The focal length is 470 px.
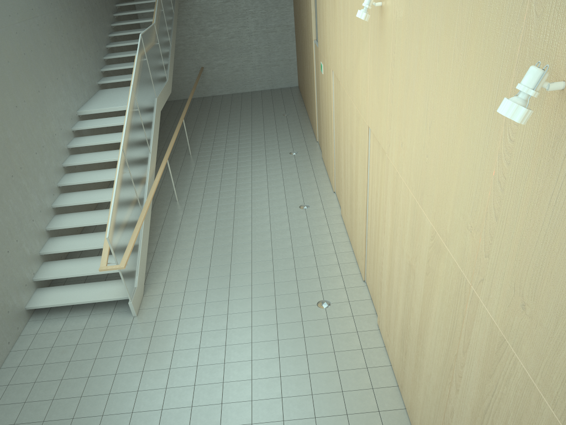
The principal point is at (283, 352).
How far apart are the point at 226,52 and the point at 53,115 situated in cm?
907

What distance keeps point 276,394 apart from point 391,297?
1583 millimetres

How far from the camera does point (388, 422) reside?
182 inches

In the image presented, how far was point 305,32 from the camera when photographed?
36.6 ft

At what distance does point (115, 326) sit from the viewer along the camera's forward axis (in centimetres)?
625

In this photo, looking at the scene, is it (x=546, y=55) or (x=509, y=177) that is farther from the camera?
(x=509, y=177)

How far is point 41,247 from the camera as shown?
7.10m

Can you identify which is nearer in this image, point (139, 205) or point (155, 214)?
point (139, 205)

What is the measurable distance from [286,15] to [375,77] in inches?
487

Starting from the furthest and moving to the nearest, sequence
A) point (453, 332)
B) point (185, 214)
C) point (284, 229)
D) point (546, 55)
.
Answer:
point (185, 214) → point (284, 229) → point (453, 332) → point (546, 55)

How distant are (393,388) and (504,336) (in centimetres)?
262

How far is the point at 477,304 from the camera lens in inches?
105

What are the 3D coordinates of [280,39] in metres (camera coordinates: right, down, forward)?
(-0.08, -9.83, 14.73)

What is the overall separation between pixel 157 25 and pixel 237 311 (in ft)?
24.0

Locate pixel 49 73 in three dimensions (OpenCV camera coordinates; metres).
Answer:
(-3.96, -4.73, 7.95)

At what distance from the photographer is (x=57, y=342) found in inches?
240

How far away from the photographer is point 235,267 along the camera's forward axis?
23.4 feet

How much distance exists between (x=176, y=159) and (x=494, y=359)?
1047 cm

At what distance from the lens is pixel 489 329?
2.54m

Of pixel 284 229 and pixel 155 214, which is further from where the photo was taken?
pixel 155 214

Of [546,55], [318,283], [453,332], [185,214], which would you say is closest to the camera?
[546,55]

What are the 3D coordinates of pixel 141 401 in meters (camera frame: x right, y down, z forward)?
(-1.55, 0.53, 5.15)

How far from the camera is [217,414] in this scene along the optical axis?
4.90 metres
